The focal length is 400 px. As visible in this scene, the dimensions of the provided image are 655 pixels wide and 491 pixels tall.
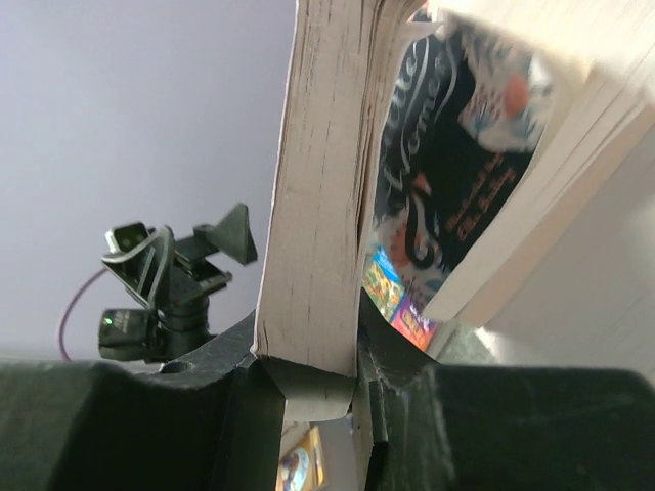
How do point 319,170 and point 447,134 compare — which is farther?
point 447,134

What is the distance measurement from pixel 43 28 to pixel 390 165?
0.650 metres

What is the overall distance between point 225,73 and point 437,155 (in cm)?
61.3

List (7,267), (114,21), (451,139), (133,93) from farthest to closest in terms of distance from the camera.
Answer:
1. (7,267)
2. (133,93)
3. (114,21)
4. (451,139)

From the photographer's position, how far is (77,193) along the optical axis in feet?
2.354

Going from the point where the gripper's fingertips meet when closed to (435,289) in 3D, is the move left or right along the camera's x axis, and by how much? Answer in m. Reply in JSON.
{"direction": "right", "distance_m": 0.053}

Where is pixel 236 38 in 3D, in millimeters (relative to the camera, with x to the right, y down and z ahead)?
(-169, -353, 687)

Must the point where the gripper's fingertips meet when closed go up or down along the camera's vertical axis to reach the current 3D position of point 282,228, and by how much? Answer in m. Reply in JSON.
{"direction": "up", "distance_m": 0.022}

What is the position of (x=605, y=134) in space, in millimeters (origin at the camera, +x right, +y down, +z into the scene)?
(109, -44, 161)

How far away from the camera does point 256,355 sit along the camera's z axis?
83mm

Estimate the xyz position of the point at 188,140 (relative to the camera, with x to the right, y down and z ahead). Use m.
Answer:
(-0.270, -0.190, 0.739)

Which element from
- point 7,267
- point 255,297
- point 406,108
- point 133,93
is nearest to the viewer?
point 406,108

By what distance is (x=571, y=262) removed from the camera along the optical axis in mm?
185

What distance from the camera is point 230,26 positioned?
2.216 ft

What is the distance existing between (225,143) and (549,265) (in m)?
0.681

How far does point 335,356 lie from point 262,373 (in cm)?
1.8

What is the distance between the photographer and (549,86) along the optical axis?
144 millimetres

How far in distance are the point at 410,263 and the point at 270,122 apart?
633mm

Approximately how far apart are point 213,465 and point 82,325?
93.2cm

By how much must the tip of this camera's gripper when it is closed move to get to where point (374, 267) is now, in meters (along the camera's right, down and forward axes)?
(0.090, 0.034, 0.732)

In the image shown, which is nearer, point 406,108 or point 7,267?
point 406,108

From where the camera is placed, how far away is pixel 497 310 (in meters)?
0.213

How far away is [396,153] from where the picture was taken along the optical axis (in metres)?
0.243

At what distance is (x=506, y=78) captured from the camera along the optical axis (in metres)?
0.163

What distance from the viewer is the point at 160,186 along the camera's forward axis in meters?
0.761

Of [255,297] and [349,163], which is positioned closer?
[349,163]

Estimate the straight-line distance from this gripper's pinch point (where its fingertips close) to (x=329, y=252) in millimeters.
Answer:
54
